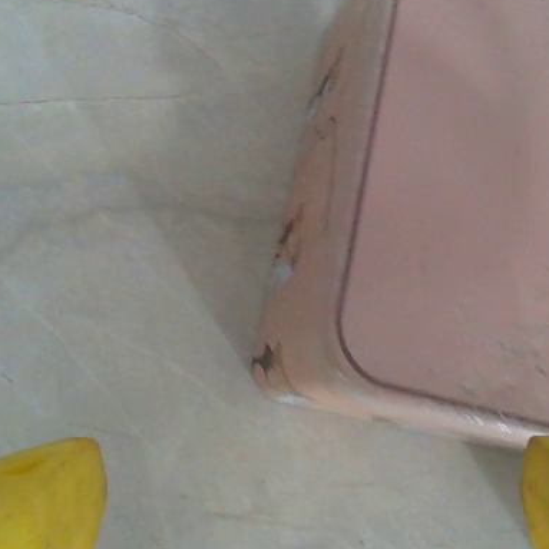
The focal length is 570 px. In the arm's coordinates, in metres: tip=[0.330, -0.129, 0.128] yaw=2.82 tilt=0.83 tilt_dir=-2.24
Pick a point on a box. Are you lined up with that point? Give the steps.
Box: at (528, 240)
Going straight down, the gripper lands at: (198, 453)
Offset right in the picture ~ 0.073 m
Offset up in the picture ~ 0.057 m
Picture right, in the arm's axes = (cos(yaw), sin(yaw)) = (cos(2.82), sin(2.82)) = (-0.949, 0.316)
Picture up, in the arm's axes = (-sin(yaw), cos(yaw)) = (-0.316, -0.949)
Move = offset right * picture right + offset up * picture up = 0.073 * (-0.949, 0.316) + 0.057 * (-0.316, -0.949) = (-0.087, -0.031) m
New position = tip + move = (0.330, -0.129) + (-0.087, -0.031) = (0.243, -0.160) m
Distance to move = sqrt((-0.087)**2 + (-0.031)**2) = 0.092 m
Lined up (within 0.02 m)? 0.092 >= 0.02, so no
